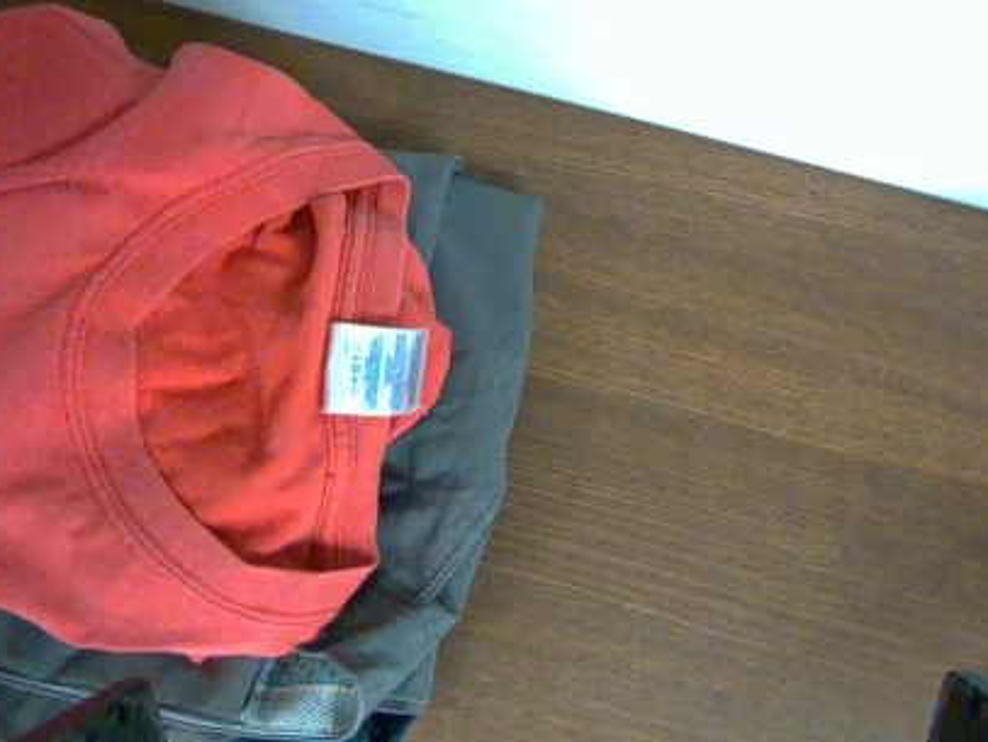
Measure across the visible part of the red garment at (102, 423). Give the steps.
Actual span ~ 22.3 cm
Opposite edges: (45, 626), (209, 47)
Apparent span = sqrt((209 - 45)**2 + (626 - 47)**2) = 602 px
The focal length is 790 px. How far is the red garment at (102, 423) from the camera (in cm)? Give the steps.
Distance = focal length * actual span / apparent span = 790 * 22.3 / 602 = 29.3 cm
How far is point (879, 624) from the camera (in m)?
0.388
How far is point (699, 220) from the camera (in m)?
0.414
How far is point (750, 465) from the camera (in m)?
0.396
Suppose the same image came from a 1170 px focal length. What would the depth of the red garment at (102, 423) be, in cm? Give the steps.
Distance = focal length * actual span / apparent span = 1170 * 22.3 / 602 = 43.3 cm
